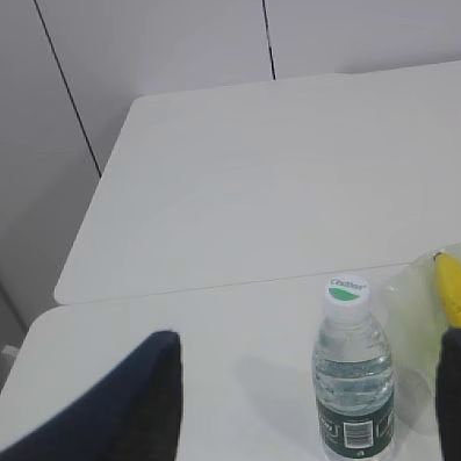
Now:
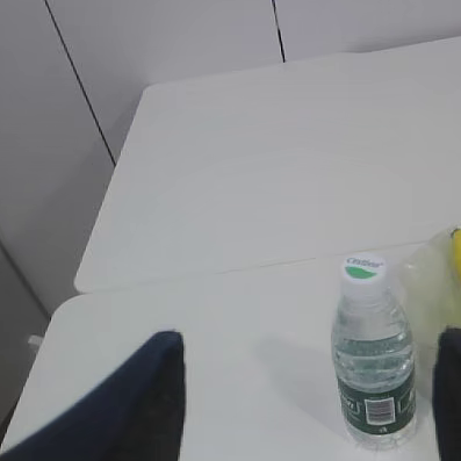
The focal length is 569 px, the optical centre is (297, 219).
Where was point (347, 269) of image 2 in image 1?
[331, 291]
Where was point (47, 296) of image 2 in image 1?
[24, 307]
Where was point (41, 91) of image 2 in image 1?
[28, 98]
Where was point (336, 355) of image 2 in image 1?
[316, 377]
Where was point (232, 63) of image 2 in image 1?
[223, 79]
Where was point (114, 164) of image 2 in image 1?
[99, 174]
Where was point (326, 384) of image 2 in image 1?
[306, 408]
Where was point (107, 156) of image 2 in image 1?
[93, 166]
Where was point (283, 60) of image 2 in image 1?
[274, 78]
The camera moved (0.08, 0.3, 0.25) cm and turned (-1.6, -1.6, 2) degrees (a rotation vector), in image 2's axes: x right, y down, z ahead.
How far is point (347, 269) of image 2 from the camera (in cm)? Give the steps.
In image 1: (331, 291)
Lens distortion: small
Without the rotation = (331, 291) rotated by (1.6, 1.6, -2) degrees = (349, 274)
Shift in y = 274 - 269 = 5 px, too small to triangulate
Depth by eye ~ 36.1 cm
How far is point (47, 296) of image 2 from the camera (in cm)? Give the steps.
In image 1: (24, 307)
Lens distortion: small
Without the rotation = (24, 307) rotated by (1.6, 1.6, -2) degrees = (47, 299)
Shift in y = 299 - 296 = 3 px, too small to triangulate
Depth by eye ~ 148.0 cm
